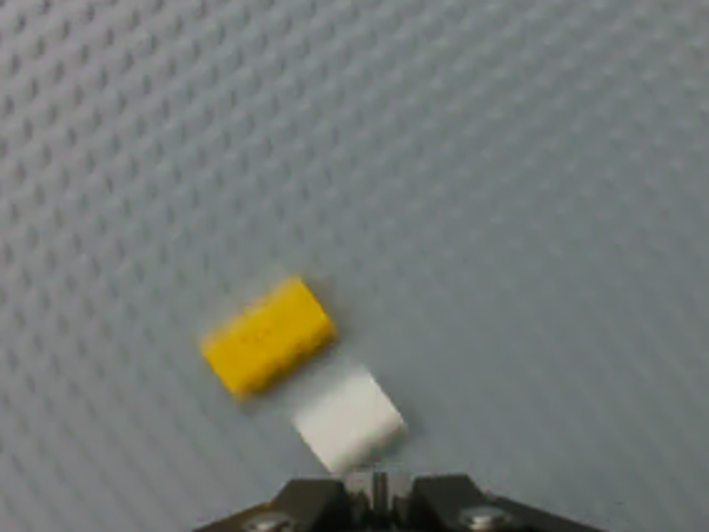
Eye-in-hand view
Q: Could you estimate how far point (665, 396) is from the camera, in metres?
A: About 0.316 m.
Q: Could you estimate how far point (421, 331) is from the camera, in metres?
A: About 0.314 m.
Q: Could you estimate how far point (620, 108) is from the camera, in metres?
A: About 0.309 m.
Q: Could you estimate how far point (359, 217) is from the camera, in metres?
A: About 0.311 m.
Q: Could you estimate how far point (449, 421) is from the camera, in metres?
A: About 0.316 m.
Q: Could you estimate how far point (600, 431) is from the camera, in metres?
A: About 0.317 m.
